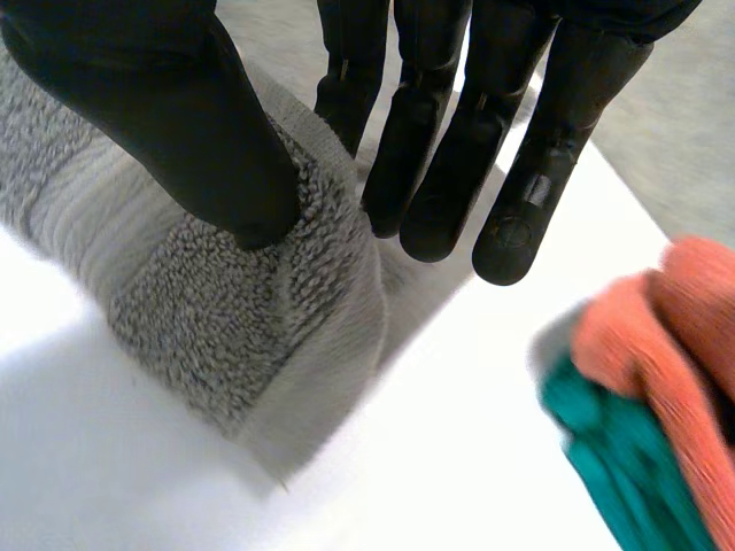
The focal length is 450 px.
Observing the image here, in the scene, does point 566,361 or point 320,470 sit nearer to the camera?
point 320,470

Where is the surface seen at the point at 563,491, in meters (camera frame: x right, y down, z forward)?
(0.102, 0.113, 0.230)

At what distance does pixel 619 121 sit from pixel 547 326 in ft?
1.311

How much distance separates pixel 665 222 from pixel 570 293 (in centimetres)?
33.0

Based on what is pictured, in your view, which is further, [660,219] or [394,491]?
[660,219]

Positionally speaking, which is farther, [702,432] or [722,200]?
[722,200]

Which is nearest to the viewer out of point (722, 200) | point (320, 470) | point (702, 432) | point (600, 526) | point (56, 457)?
point (56, 457)

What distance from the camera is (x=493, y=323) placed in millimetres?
265

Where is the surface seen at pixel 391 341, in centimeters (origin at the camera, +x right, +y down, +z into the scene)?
(1.3, 3.3, 21.4)

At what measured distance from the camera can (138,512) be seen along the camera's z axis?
12.9 cm

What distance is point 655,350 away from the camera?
0.208m

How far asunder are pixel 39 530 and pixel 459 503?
0.149 meters

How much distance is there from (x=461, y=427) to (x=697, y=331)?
0.124m

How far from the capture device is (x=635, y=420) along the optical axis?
0.701 feet

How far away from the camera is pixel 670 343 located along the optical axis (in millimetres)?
213

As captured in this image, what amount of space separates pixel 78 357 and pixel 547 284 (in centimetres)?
28.8

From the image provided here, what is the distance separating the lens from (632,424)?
0.708ft

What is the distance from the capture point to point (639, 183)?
568mm

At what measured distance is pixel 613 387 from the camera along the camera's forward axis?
216 mm

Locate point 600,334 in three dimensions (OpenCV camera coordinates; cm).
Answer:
(11.3, 3.0, 21.6)

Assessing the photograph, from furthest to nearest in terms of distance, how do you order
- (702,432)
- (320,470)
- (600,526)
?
1. (600,526)
2. (702,432)
3. (320,470)

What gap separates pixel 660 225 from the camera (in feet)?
1.860
